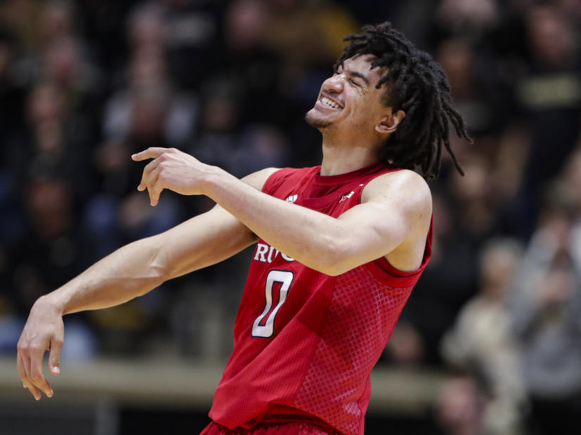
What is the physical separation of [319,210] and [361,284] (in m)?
0.51

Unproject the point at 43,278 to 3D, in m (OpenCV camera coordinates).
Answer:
(-2.59, 0.65, 19.72)

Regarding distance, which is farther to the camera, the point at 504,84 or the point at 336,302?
the point at 504,84

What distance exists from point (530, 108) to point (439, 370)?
3.01m

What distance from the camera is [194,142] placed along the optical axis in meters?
20.7

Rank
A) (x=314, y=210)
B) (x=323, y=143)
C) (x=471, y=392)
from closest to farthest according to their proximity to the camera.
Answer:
(x=314, y=210) < (x=323, y=143) < (x=471, y=392)

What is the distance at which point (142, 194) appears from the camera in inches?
790

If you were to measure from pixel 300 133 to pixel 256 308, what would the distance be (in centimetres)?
1232

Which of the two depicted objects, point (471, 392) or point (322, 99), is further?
point (471, 392)

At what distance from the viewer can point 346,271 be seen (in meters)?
7.79

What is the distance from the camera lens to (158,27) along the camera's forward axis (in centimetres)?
2352

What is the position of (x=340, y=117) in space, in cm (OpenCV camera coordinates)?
(24, -47, 889)

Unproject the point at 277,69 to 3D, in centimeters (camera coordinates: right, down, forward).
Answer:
(-16, -175, 2217)

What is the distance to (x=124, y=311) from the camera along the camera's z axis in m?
19.3

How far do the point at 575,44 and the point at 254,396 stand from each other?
12.1 meters

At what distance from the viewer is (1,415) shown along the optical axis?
18.0 m

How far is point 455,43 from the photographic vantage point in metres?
20.3

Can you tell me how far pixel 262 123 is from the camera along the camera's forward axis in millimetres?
21548

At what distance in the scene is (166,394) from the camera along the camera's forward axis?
18.1m

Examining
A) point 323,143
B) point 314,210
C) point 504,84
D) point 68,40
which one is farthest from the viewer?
point 68,40

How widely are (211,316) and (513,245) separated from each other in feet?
10.3

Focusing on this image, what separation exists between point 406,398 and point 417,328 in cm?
76

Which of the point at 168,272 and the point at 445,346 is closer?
the point at 168,272
